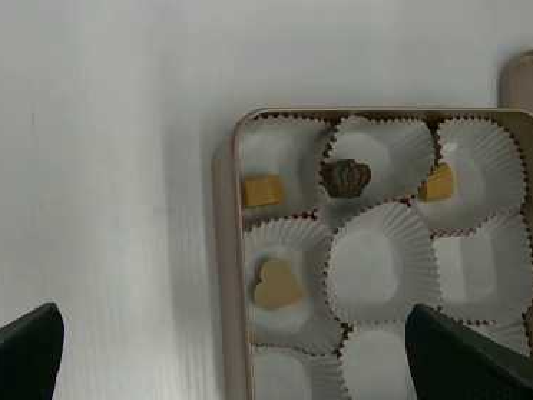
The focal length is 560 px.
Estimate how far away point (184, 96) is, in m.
0.32
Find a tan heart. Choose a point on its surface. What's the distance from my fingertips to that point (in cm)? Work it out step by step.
Where the fingertips would meet: pixel (233, 323), depth ≈ 14.9 cm
Tan heart: pixel (280, 284), depth ≈ 32.1 cm
Forward = object depth - fingertip depth = 32.1 - 14.9 = 17.2 cm
Right of the fingertips ≈ 2.2 cm
Down from the fingertips ≈ -0.1 cm
Total distance = √(forward² + right² + down²) = √(17.2² + 2.2² + (-0.1)²) = 17.3 cm
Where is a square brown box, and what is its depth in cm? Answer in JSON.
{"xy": [234, 380], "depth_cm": 30.4}
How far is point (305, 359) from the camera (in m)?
0.33
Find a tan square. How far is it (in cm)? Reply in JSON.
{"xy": [264, 189], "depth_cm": 30.9}
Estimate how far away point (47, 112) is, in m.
0.31
